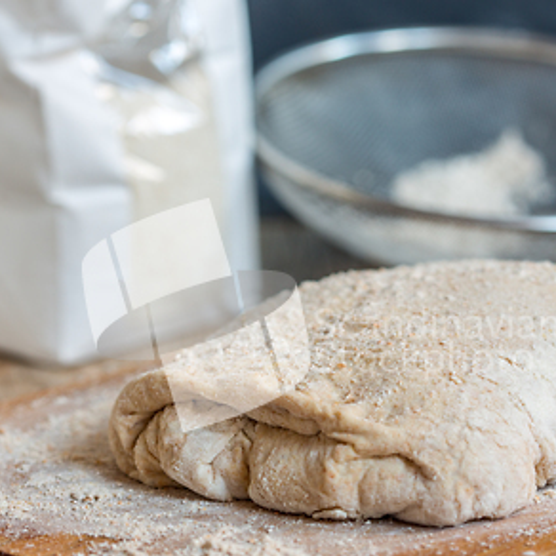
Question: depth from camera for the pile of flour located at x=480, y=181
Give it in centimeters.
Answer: The pile of flour located at x=480, y=181 sits about 66.9 cm away.

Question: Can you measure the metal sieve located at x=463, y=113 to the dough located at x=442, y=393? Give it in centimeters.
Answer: Straight line: 31.6 cm.

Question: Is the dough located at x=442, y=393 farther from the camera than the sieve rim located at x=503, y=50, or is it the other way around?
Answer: Farther: the sieve rim

